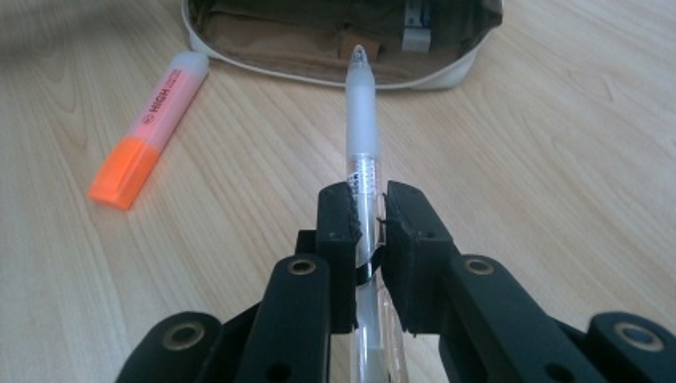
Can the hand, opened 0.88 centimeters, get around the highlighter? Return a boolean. false
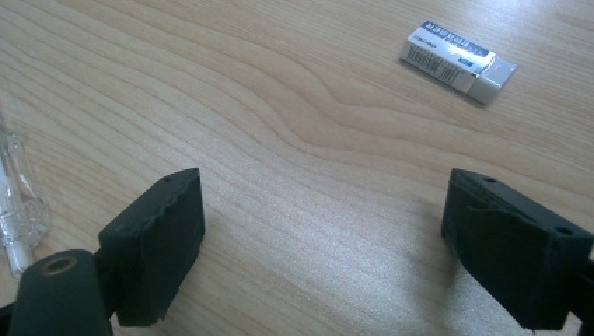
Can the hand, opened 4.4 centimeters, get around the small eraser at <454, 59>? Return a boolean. true
